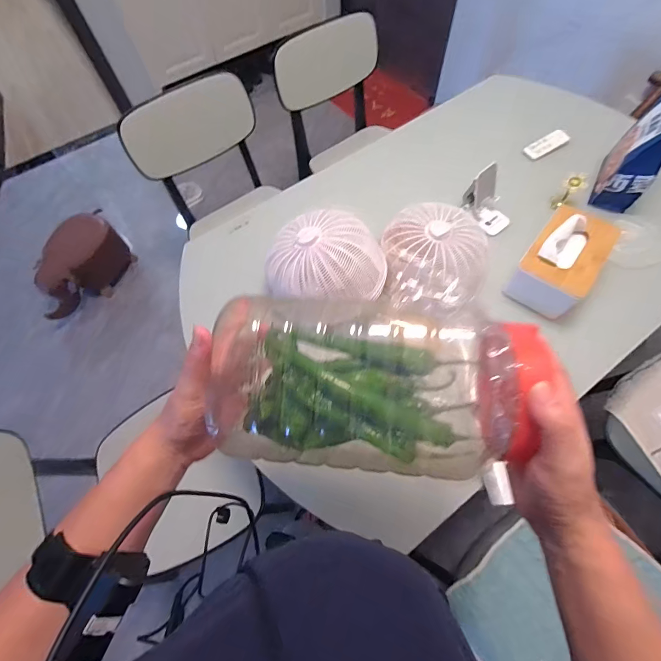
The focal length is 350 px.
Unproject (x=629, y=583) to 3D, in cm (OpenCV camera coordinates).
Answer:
(20.7, 17.5, 24.4)

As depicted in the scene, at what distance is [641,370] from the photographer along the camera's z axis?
1.01 meters

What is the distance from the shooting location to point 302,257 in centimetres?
65.1

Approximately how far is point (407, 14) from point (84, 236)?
222.3 centimetres

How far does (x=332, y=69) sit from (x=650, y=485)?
5.317 feet

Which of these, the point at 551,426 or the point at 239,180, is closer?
the point at 551,426

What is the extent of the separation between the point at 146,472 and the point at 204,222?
1.17m

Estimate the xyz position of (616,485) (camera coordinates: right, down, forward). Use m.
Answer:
(1.258, 0.679, 1.547)

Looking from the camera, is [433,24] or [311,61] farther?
[433,24]

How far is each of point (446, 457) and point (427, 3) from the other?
8.642ft

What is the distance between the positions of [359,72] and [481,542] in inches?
63.01

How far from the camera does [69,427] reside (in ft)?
5.18

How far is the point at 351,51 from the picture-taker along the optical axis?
128.5cm

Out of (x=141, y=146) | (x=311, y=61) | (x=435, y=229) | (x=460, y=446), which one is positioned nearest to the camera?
(x=460, y=446)

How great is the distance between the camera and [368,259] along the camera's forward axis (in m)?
0.66

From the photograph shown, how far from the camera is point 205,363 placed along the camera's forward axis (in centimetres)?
28.7

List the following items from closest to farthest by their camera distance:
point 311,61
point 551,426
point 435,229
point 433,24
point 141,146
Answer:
point 551,426, point 435,229, point 141,146, point 311,61, point 433,24

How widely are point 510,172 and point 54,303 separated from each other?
1.94 metres

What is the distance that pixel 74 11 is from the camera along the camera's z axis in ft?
5.82

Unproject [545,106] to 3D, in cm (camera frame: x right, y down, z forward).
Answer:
(58.0, -60.2, 94.8)

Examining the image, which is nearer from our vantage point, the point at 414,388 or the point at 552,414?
the point at 552,414

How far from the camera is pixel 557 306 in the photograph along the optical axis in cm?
69.3

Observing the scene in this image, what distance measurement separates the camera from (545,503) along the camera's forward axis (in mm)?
260
